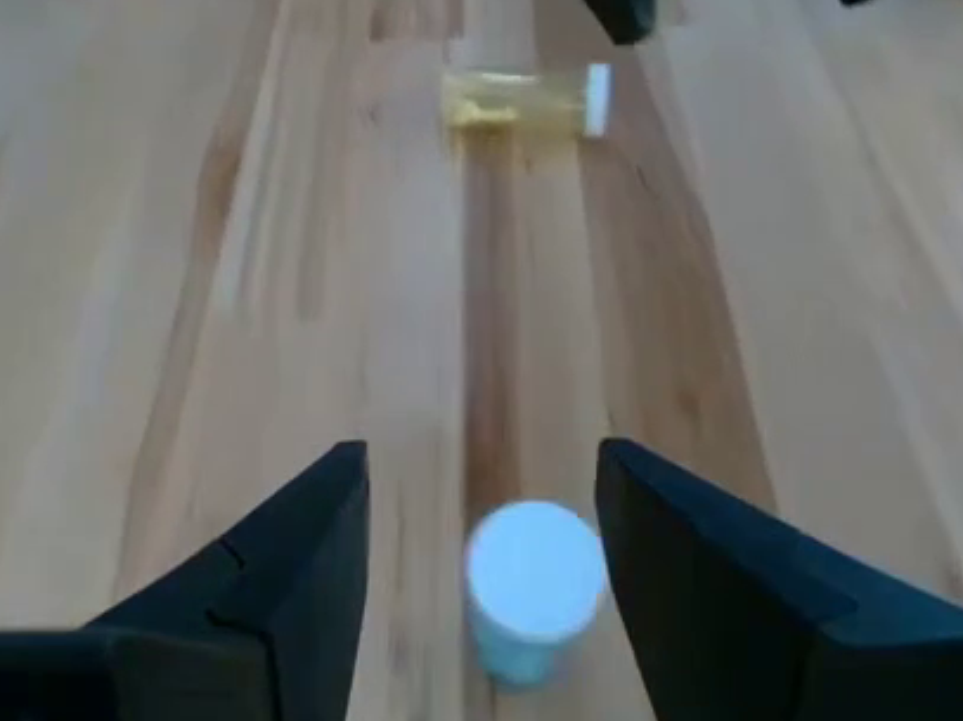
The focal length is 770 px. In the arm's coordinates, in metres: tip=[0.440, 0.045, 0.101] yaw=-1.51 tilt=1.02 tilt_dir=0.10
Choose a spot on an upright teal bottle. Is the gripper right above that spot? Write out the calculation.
Upright teal bottle: pixel (531, 589)
Where the gripper would land: (491, 585)
Error right in the picture ~ 0.007 m
Error up in the picture ~ 0.000 m
Picture right, in the arm's axes = (cos(yaw), sin(yaw)) = (cos(-1.51), sin(-1.51)) = (0.061, -0.998)
Picture up, in the arm's axes = (-sin(yaw), cos(yaw)) = (0.998, 0.061)
Move = error right * picture right + error up * picture up = 0.007 * (0.061, -0.998) + 0.000 * (0.998, 0.061) = (0.000, -0.007) m
Goal = tip + move = (0.440, 0.045) + (0.000, -0.007) = (0.440, 0.038) m
Length of the move = sqrt(0.000**2 + (-0.007)**2) = 0.007 m
Lined up (within 0.02 m)? 0.007 < 0.02, so yes
